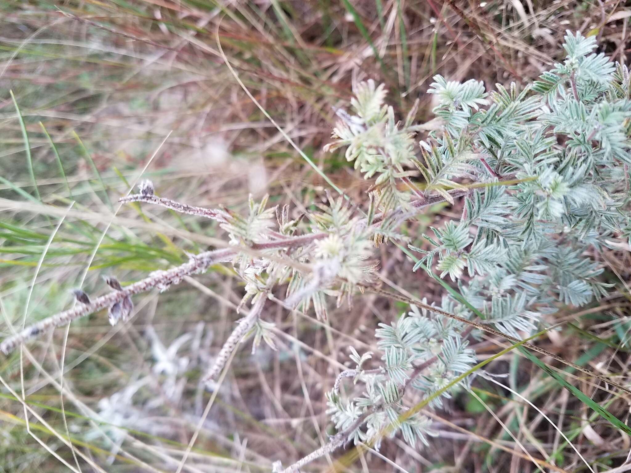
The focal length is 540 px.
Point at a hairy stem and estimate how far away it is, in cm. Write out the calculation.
Position in the image: (177, 206)
Endpoints: (119, 199), (228, 216)
Size in the image = √((228 - 119)² + (216 - 199)²) = 110 px
Physical size ≈ 3.3 cm
Depth = focal length × physical size / size in the image = 540 × 3.3 / 110 = 16.2 cm
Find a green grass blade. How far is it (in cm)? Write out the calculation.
Position in the image: (26, 144)
Endpoints: (11, 90), (39, 200)
Size in the image = √((39 - 11)² + (200 - 90)²) = 114 px
Physical size ≈ 5.4 cm
Depth = focal length × physical size / size in the image = 540 × 5.4 / 114 = 25.6 cm
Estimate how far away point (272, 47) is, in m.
0.354
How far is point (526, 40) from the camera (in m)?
0.283
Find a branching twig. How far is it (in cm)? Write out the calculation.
Position in the image: (235, 338)
Endpoints: (205, 382), (264, 294)
Size in the image = √((264 - 205)² + (382 - 294)²) = 106 px
Physical size ≈ 3.0 cm
Depth = focal length × physical size / size in the image = 540 × 3.0 / 106 = 15.3 cm
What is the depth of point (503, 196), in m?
0.181
